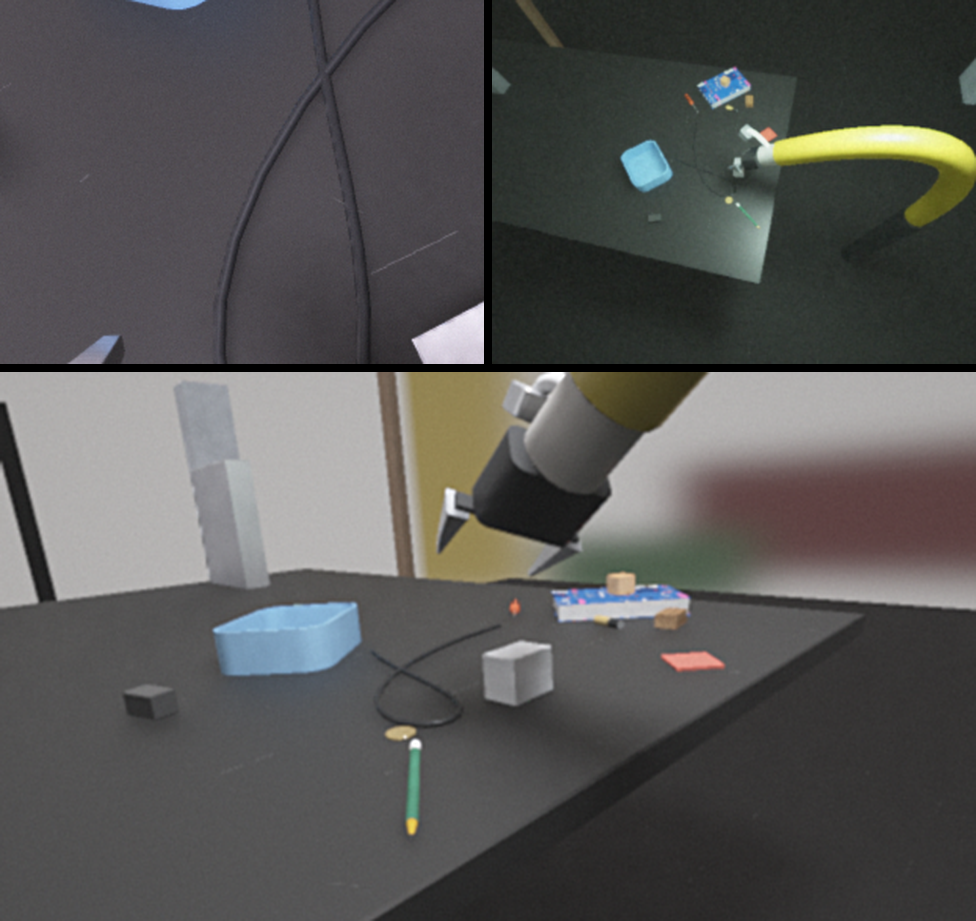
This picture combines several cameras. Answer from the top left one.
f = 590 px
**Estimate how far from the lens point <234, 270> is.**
29 cm

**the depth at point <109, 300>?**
31 cm

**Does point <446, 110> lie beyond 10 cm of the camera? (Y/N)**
Y

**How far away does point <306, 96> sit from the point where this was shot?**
30 cm

